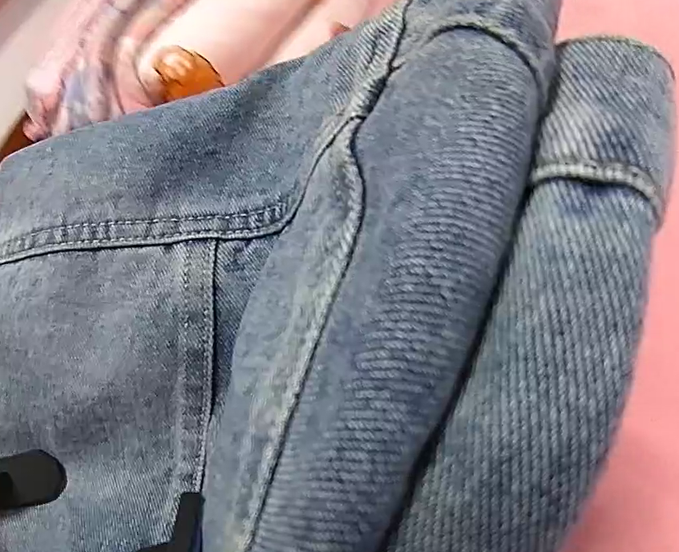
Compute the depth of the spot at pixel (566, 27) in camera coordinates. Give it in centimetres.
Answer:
53.7 cm.
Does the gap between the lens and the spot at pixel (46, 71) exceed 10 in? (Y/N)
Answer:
Y.
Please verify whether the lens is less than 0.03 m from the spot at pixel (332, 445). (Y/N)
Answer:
N.
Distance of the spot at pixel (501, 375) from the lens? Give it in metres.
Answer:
0.061 m.
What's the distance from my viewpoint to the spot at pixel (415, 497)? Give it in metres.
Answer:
0.059 m.
